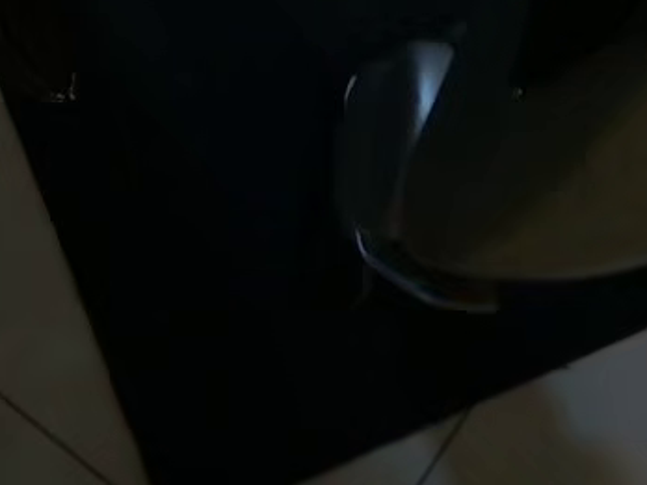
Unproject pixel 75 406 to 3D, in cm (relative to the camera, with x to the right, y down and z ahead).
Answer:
(-19.6, 12.9, 57.9)

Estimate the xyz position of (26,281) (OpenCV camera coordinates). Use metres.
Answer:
(-0.237, 0.032, 0.577)

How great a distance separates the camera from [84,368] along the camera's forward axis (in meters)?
0.579

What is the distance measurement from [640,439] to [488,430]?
11.7 cm

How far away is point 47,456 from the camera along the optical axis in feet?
1.892

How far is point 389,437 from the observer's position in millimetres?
600

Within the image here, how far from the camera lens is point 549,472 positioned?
609 mm

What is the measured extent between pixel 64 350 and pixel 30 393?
4.3 cm

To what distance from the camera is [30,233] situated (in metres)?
0.578

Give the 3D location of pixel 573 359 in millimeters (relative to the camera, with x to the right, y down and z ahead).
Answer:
(192, 89, 613)

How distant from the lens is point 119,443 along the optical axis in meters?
0.582

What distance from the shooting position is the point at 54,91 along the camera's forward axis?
105 millimetres

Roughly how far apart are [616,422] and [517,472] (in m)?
0.085

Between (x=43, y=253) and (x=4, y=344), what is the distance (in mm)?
79

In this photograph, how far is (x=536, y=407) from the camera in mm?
608

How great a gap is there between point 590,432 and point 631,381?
5.0 cm

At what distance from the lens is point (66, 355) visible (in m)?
0.578
